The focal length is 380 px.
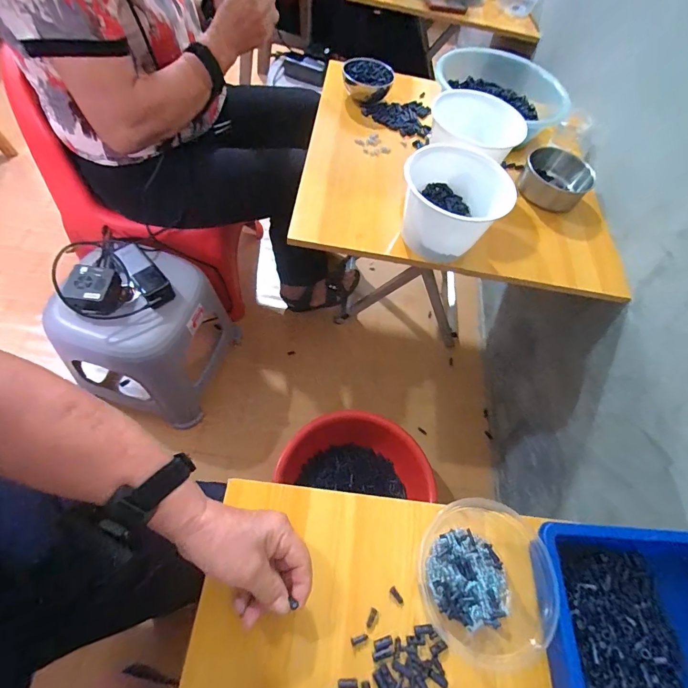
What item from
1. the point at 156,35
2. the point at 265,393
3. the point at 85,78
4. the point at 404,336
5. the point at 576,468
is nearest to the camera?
the point at 85,78

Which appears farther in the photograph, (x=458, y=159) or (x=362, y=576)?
(x=458, y=159)

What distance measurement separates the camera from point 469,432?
1.05m

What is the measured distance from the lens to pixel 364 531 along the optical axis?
42.0 cm

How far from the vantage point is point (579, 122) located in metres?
0.82

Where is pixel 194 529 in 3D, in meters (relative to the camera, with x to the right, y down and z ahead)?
(-0.128, 0.159, 0.328)

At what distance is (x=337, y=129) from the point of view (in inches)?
32.85

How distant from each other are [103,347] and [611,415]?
94.0cm

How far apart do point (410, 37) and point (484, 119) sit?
38.97 inches

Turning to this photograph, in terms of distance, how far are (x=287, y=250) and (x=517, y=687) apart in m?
0.87

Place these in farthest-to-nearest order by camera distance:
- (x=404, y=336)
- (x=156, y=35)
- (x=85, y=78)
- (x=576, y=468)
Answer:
(x=404, y=336), (x=576, y=468), (x=156, y=35), (x=85, y=78)

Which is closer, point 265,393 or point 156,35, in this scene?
point 156,35

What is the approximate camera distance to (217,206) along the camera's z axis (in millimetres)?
860

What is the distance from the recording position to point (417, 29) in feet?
4.48

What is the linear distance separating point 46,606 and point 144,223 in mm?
740

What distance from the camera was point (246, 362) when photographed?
106.9 cm

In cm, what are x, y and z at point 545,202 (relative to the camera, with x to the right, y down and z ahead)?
(40.7, -28.6, 77.5)

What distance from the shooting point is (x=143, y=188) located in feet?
2.66

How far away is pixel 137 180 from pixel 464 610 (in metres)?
0.92

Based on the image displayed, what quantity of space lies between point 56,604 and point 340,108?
3.244 feet

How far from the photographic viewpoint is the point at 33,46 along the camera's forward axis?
554 mm

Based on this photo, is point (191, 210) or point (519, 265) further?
point (191, 210)

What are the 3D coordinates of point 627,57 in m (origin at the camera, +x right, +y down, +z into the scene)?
(0.625, -0.632, 0.846)
